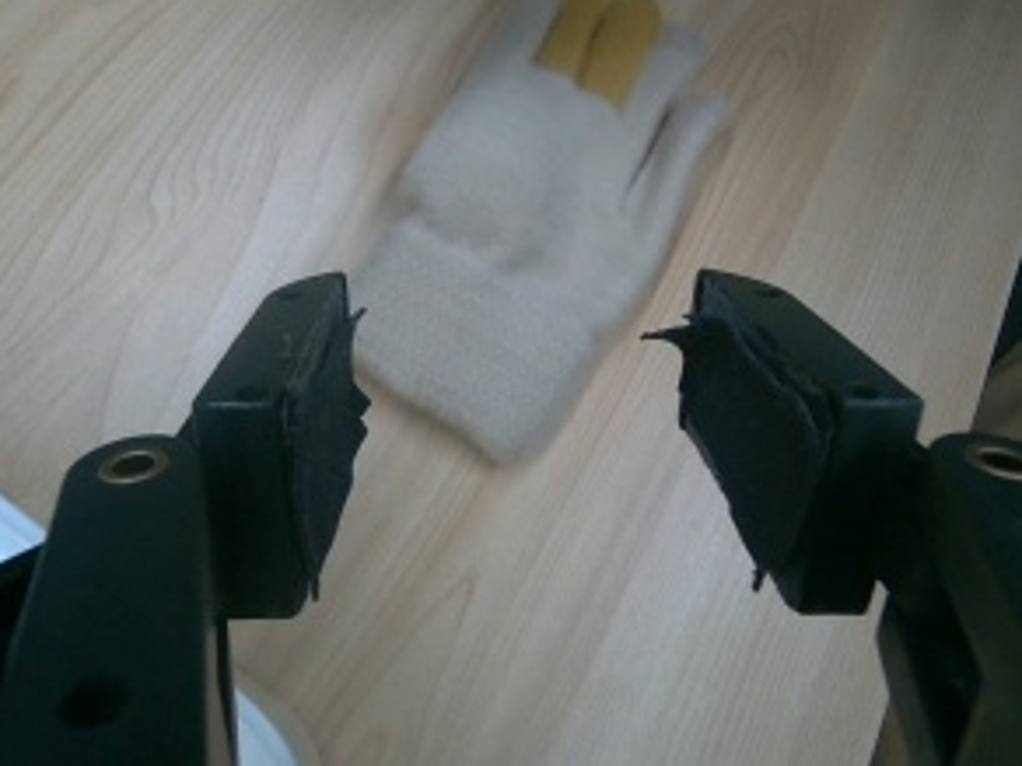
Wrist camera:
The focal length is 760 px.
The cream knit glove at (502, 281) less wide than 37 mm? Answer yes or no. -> no
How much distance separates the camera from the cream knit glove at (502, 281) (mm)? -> It's about 243 mm away.
